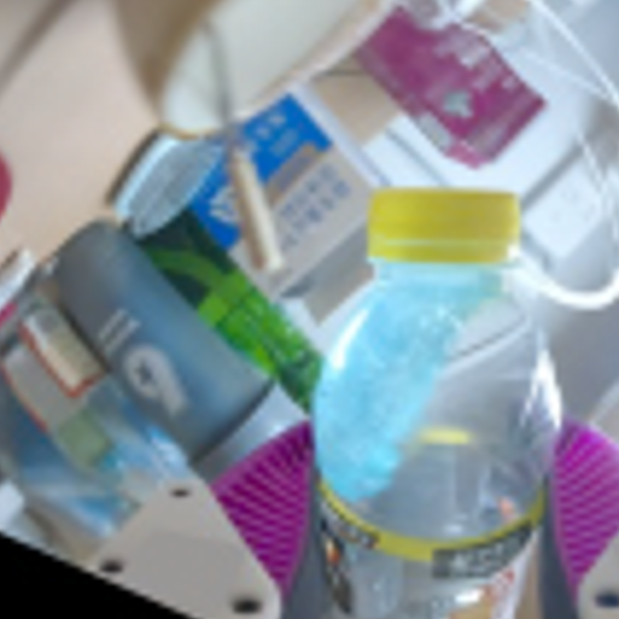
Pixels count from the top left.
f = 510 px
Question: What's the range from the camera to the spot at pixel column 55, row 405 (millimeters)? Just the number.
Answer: 365

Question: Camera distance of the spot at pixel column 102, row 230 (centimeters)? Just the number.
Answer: 35.9

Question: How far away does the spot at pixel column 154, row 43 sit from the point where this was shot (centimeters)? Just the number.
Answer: 10.9

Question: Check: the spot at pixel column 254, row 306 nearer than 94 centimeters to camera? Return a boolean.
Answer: true

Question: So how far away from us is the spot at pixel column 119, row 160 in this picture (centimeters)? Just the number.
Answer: 29.4

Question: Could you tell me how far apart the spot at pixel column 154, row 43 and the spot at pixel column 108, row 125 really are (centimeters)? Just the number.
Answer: 15.4

